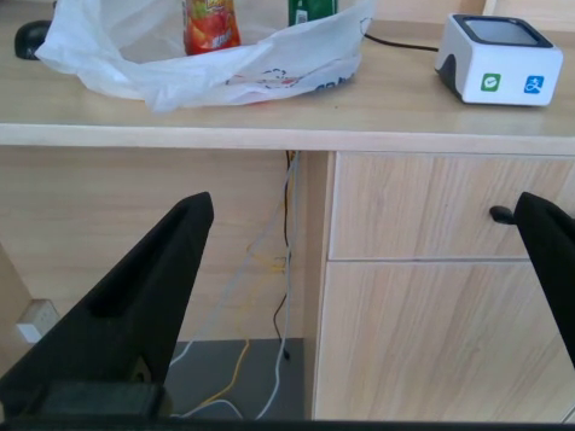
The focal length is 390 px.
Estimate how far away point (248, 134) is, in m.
0.330
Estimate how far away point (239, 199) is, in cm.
90.6
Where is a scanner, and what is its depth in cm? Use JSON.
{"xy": [498, 59], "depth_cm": 37.4}
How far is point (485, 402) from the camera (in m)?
0.686
